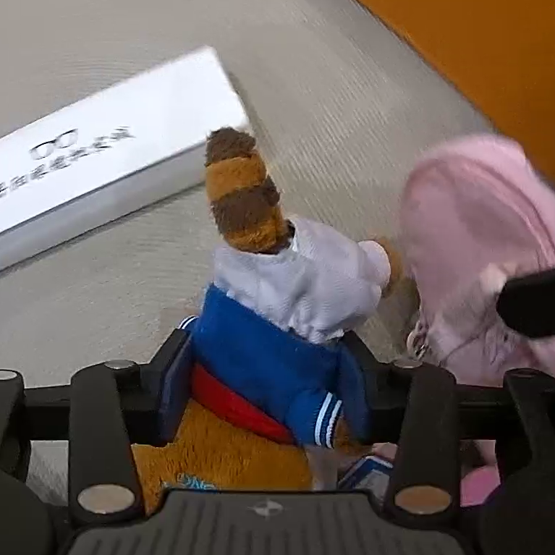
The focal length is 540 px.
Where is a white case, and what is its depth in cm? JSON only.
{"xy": [128, 146], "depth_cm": 19.4}
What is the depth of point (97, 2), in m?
0.29
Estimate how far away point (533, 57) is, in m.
0.18
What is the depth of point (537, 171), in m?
0.21
